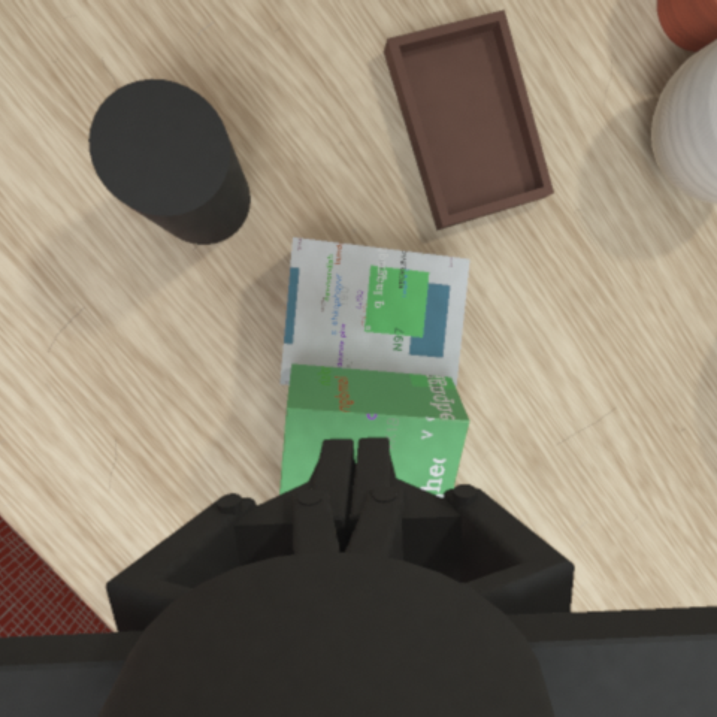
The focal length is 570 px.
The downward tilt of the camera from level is 83 degrees.
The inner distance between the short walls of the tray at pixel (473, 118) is 7.1 cm.
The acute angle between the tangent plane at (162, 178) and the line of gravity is 90 degrees.
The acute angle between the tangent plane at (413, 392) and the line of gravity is 22 degrees.
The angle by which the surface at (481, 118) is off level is 0 degrees.
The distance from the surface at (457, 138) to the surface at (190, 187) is 12.5 cm.
